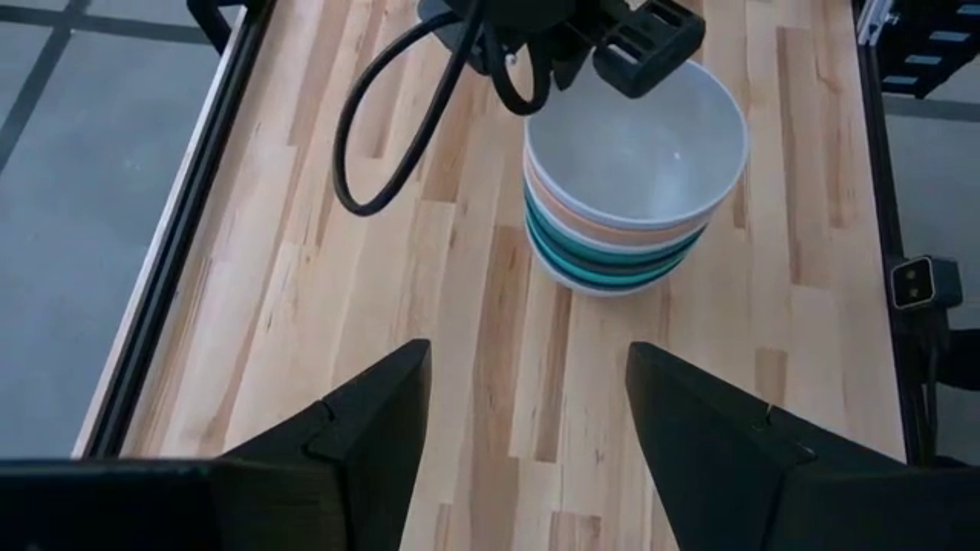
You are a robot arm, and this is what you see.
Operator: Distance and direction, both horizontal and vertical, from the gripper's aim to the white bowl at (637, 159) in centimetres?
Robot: right 9.9 cm, up 1.3 cm
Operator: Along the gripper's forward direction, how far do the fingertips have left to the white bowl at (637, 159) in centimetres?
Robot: 28.9 cm
